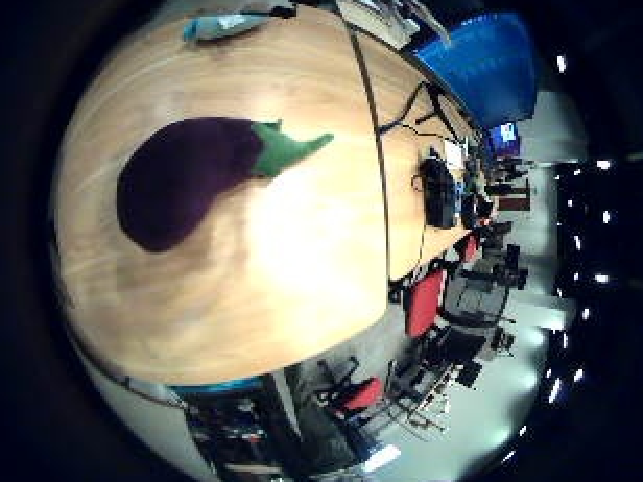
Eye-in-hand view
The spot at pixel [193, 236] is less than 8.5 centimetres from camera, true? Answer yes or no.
No

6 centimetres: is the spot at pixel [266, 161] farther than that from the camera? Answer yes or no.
Yes

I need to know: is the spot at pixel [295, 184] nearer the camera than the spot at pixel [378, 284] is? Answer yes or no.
Yes

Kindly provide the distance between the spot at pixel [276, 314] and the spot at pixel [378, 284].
17.7 centimetres

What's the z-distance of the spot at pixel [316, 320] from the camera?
22.2 centimetres

